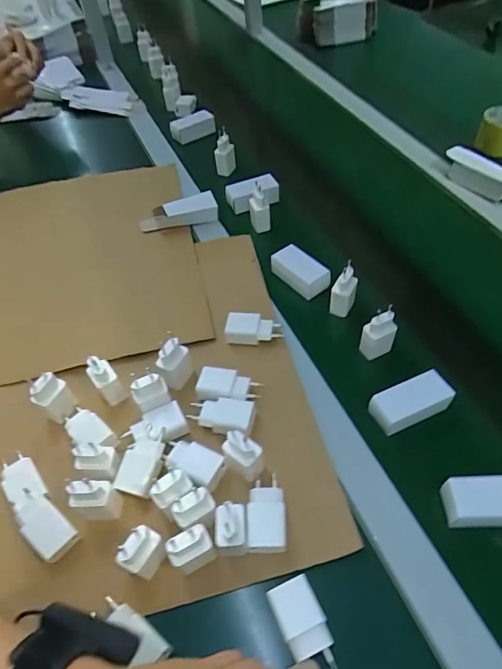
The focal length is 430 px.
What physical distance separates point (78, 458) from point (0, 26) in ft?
4.618

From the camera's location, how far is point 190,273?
75.7cm

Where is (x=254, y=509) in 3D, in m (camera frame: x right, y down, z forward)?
(0.003, 0.180, 0.422)

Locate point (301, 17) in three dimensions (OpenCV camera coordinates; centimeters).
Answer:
(14.4, -88.4, 133.9)

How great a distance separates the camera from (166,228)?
30.37 inches

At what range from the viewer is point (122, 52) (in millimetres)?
1470

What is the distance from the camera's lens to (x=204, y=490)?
0.414 m

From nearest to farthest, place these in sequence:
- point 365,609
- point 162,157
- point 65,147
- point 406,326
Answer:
point 365,609, point 406,326, point 162,157, point 65,147

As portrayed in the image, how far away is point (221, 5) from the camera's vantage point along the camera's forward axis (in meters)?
1.684

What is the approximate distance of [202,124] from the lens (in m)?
1.003

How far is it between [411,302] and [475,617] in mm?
616

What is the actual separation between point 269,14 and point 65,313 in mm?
1306

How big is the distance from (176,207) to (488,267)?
563mm

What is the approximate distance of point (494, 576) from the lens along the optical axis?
0.479m

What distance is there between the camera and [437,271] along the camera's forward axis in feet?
2.724

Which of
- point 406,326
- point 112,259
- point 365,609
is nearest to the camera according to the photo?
point 365,609

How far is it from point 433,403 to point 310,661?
0.306 m

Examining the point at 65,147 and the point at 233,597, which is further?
the point at 65,147

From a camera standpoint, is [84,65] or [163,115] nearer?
[163,115]

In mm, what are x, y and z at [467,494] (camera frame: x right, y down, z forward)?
(223, 166, 422)

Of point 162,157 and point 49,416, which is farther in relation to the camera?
point 162,157

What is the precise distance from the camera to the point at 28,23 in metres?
1.548

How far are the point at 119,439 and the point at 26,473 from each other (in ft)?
0.343
